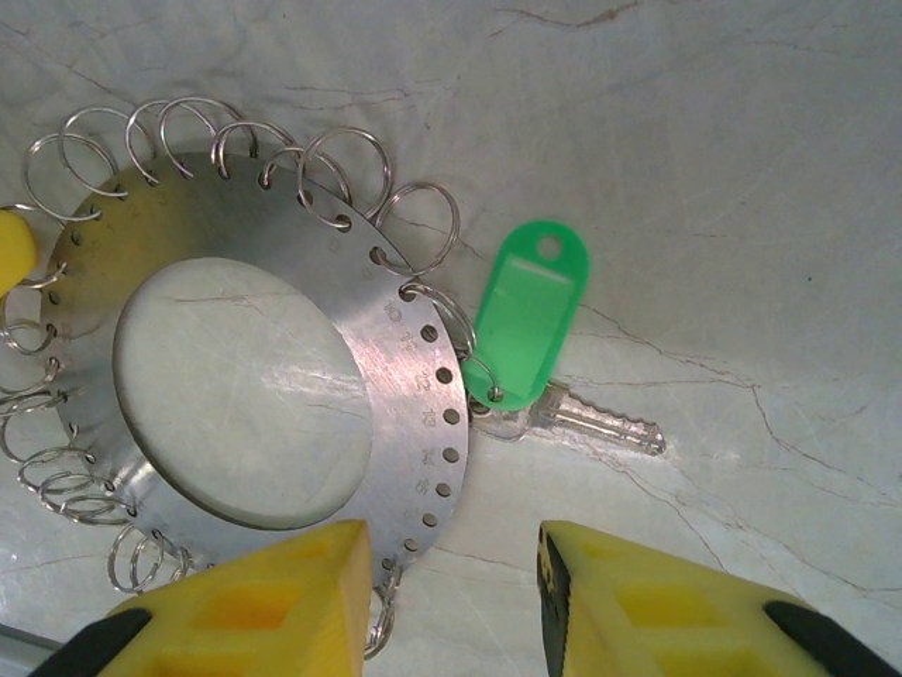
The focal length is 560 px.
Along the tool axis, the green tag sits beyond the tool tip by 5.7 cm.
Aligning the TCP with the green tag requires a shift to the right.
According to the wrist camera, the green tag sits relative to the claw's center line at 2.8 cm up.
Projected onto the approach axis, the distance from the fingertips to the key comes to 5.3 cm.
To line up with the key, the gripper must shift right.
